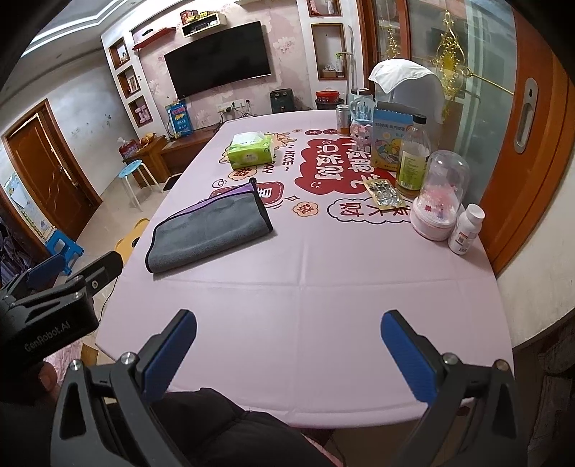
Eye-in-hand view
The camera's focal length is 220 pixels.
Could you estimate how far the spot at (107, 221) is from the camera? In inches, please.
81.7 inches.
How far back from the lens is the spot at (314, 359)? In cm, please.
Estimated at 29.4 centimetres.
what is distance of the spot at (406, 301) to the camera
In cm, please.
That's 32.5 centimetres.
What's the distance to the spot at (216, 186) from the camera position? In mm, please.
The camera is 613 millimetres from the spot at (216, 186).
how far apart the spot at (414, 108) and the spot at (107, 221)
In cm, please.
About 311.3 centimetres apart.
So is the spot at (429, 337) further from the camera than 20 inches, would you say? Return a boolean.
False
